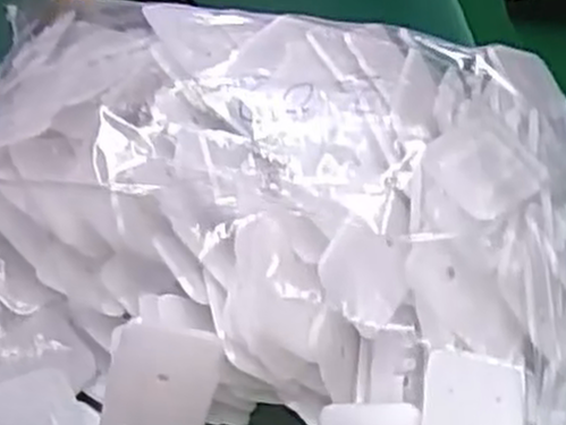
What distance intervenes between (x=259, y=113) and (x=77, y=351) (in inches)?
5.37

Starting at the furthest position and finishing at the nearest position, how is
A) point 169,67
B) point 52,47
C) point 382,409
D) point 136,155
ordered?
point 52,47
point 169,67
point 136,155
point 382,409

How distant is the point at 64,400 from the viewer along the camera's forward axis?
0.409m

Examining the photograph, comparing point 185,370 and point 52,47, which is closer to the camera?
point 185,370

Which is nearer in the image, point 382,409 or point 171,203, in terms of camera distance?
point 382,409

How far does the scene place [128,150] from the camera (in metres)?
0.407

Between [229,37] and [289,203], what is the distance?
0.346 feet

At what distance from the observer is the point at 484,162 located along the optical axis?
0.394 metres

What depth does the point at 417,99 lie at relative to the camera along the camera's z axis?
415mm

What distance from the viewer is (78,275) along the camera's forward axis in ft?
1.375

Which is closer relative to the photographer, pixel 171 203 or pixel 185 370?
pixel 185 370

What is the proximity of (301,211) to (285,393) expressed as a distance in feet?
0.259

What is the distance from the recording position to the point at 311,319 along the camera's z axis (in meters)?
0.373

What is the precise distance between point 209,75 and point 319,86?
0.177 ft

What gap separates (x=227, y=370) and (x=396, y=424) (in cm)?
7.6

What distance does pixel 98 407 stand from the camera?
1.357ft

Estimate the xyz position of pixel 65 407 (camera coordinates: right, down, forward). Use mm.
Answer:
(-99, 89, 409)

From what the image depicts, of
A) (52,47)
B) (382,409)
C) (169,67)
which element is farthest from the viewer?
(52,47)

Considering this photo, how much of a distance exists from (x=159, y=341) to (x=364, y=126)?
0.422 feet

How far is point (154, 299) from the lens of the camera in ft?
1.339

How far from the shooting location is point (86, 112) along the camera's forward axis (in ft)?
1.386

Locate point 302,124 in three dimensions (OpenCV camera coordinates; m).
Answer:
(0.008, -0.039, 0.402)

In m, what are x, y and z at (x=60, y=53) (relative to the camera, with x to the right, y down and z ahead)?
(-0.121, -0.086, 0.500)
